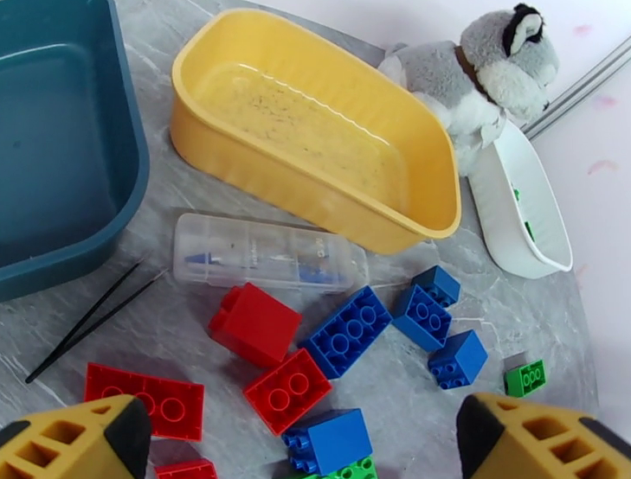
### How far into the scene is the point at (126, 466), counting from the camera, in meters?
About 0.070 m.

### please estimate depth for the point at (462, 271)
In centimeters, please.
About 35.7 cm.

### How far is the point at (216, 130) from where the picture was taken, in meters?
About 0.196 m.

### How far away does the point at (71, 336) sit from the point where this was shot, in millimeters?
About 161 mm.

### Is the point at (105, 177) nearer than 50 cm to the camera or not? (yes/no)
Yes.

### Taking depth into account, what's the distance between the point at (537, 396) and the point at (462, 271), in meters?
About 0.200 m.

